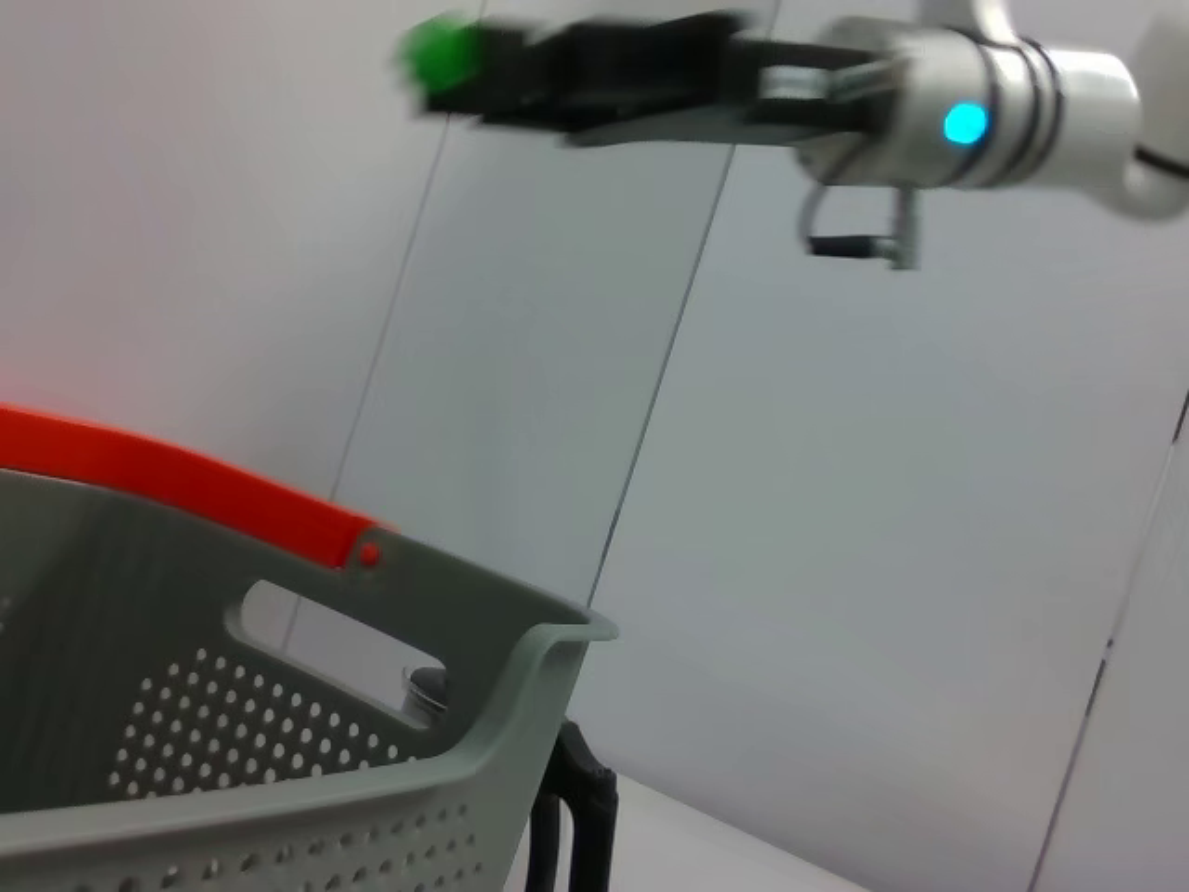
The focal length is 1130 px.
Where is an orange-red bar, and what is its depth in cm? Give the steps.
Position in the image: (186, 487)
Edges: (174, 506), (191, 451)
Size in the image = sqrt((191 - 174)^2 + (506 - 451)^2) = 58 px
Actual size: about 2.4 cm
Depth = focal length * actual size / size in the image = 1130 * 2.4 / 58 = 46.8 cm
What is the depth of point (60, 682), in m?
0.45
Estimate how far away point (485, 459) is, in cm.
74.6
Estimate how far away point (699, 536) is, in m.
0.93
